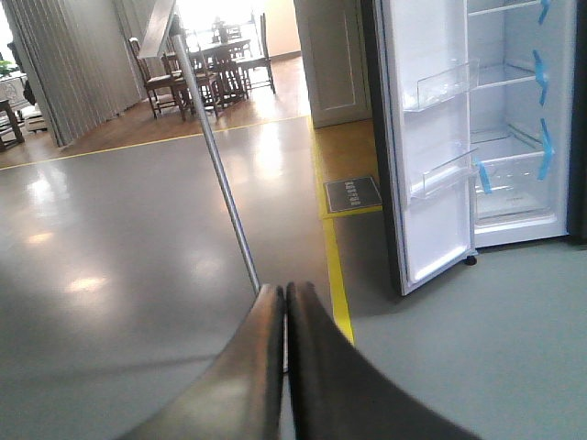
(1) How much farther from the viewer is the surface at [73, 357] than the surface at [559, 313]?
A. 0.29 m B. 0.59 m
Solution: A
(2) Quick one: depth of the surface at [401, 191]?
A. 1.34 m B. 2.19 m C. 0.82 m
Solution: A
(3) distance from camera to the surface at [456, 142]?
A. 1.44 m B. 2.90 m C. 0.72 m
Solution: A
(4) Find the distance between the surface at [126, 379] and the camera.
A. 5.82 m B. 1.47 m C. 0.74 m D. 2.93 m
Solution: B
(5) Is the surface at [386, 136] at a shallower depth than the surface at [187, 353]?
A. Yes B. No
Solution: A
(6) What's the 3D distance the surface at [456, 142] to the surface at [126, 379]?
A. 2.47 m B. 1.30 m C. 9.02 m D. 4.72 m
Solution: B
